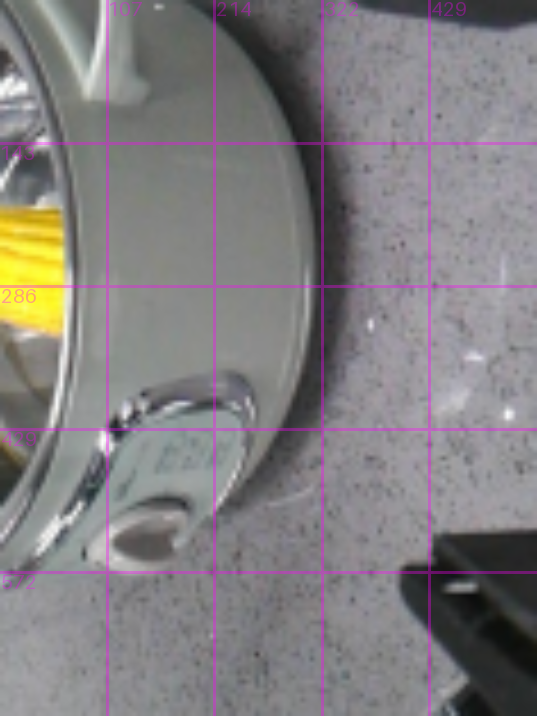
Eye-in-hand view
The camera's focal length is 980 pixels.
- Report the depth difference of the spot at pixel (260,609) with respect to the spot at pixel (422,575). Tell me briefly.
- 33.0 cm.
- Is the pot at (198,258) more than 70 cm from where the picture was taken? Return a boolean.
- false
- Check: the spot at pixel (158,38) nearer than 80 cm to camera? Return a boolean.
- true
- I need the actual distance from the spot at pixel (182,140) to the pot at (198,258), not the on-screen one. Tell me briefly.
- Around 4.0 cm.
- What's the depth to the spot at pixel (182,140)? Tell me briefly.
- That's 32.3 cm.
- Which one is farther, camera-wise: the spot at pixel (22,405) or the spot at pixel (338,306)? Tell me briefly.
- The spot at pixel (22,405) is deeper.
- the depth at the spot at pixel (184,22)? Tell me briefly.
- Roughly 36.1 cm from the viewpoint.
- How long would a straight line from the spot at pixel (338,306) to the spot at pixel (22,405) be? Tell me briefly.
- 16.7 cm or so.
